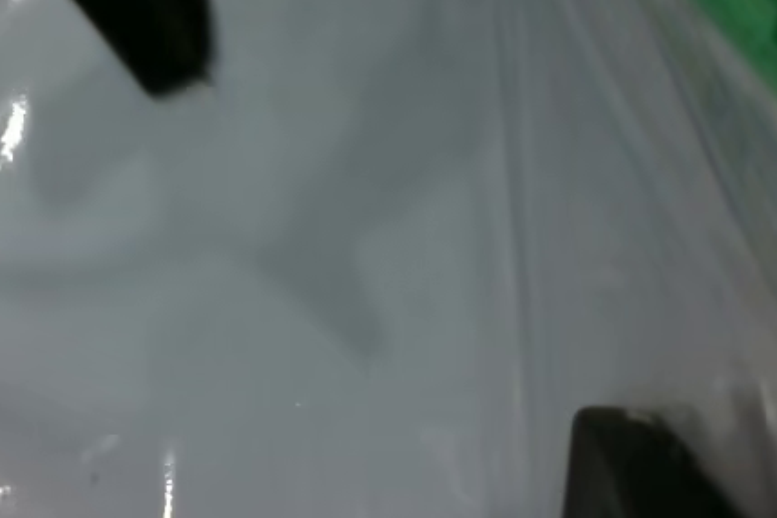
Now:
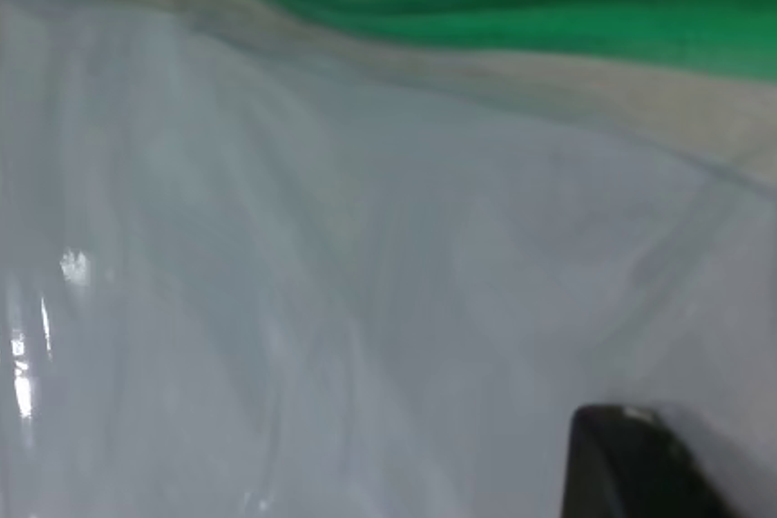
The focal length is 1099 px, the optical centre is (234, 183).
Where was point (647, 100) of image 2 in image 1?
out of view
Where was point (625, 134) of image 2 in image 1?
out of view
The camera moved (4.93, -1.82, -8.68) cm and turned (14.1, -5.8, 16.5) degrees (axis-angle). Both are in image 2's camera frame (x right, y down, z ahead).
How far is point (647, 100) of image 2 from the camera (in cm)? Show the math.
In image 1: out of view, so can't triangulate
Depth by eye ≈ 28.0 cm
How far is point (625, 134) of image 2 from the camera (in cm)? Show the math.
In image 1: out of view, so can't triangulate
Depth by eye ≈ 27.6 cm
